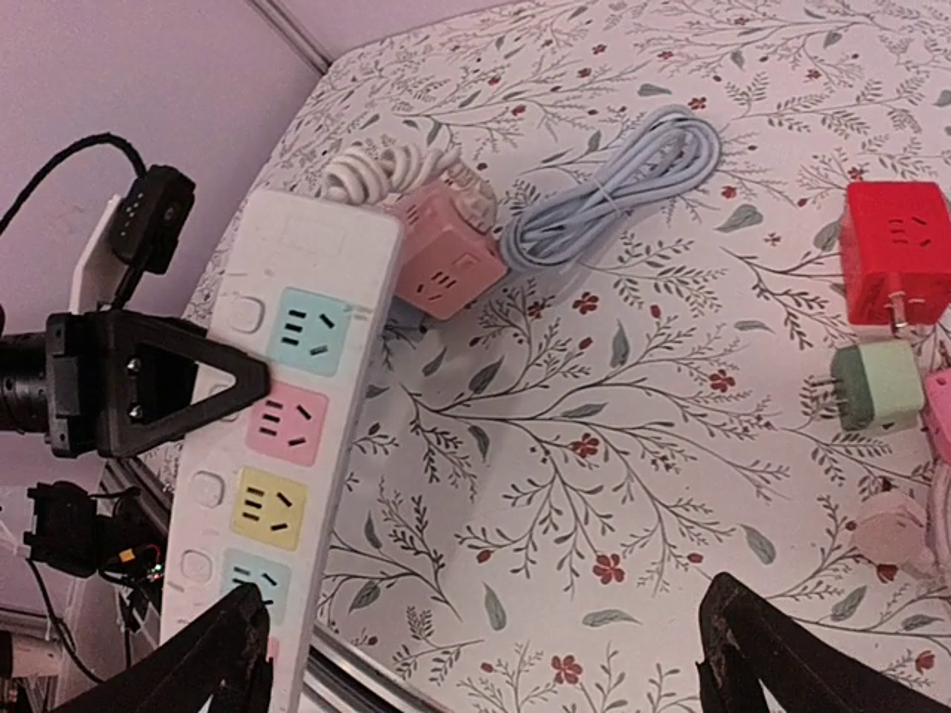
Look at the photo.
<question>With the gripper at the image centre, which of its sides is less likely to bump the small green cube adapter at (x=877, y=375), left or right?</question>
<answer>left</answer>
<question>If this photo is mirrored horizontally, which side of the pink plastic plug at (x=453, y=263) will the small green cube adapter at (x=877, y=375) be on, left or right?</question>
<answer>left</answer>
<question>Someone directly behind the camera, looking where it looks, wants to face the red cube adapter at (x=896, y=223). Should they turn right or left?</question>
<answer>right</answer>
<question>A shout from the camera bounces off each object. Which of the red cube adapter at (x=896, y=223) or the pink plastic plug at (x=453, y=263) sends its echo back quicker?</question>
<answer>the red cube adapter</answer>
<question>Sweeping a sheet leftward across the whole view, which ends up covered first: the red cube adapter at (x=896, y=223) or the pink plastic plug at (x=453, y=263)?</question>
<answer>the red cube adapter</answer>
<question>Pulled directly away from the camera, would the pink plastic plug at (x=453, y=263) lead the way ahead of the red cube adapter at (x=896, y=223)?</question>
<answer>yes</answer>
